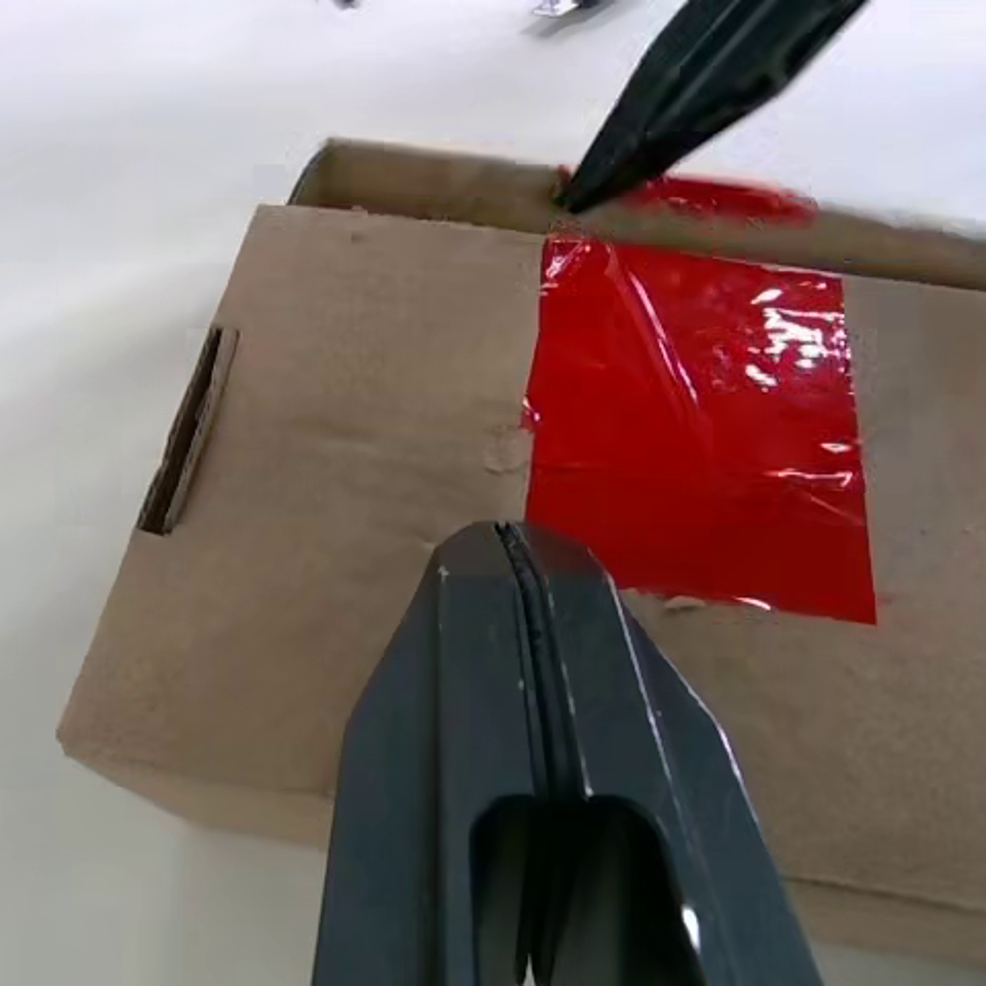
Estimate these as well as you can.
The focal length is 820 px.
How wide is the red tape at (x=695, y=454) where the fingers would close on it?
A: 8.2 cm
B: 1.5 cm
C: 2.7 cm
D: 4.7 cm
Answer:
D
